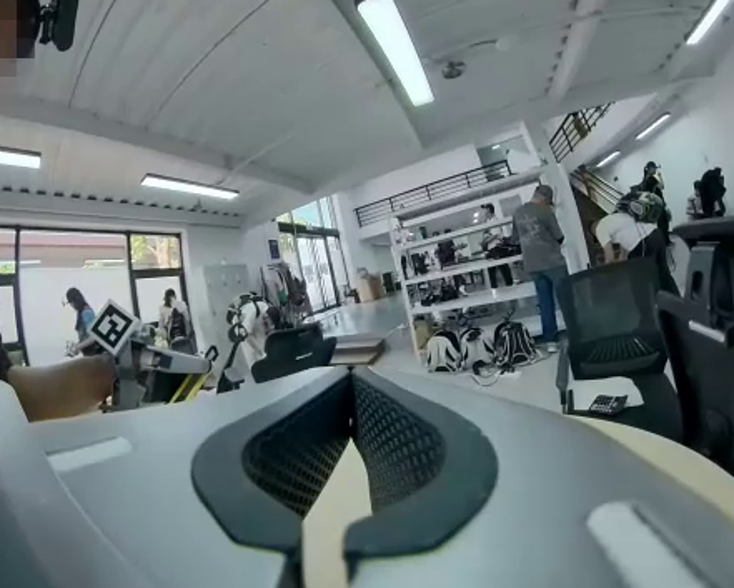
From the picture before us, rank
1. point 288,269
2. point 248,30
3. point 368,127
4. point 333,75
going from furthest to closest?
point 288,269, point 368,127, point 333,75, point 248,30

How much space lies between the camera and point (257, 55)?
46.18 inches

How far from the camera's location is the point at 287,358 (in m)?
1.29

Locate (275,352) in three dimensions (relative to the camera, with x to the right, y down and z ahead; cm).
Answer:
(-47.0, 31.3, 126.3)

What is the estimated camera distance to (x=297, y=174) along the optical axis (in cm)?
337.9

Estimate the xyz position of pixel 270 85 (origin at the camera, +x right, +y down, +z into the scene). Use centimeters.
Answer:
(-79.4, -168.7, 152.0)

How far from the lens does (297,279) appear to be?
5059mm

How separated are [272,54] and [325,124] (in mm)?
1133

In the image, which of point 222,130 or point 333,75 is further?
point 222,130

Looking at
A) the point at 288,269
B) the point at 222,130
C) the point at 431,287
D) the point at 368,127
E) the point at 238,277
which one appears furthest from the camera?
the point at 288,269

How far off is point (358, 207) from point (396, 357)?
3760 mm

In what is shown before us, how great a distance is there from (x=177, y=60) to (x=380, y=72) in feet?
4.94

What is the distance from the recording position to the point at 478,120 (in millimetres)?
2693

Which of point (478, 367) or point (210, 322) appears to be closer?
point (478, 367)

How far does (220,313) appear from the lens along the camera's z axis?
369.8 cm

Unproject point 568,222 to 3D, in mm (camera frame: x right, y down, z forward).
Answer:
(2240, -692, 2287)

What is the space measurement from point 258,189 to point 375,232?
9.298 feet

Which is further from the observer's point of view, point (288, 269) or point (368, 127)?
point (288, 269)

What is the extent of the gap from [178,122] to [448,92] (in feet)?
9.07

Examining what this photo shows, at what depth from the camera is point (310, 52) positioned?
1275mm

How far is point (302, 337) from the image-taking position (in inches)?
51.38

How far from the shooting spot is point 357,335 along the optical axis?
14.063 ft

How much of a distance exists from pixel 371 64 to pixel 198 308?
415.3cm
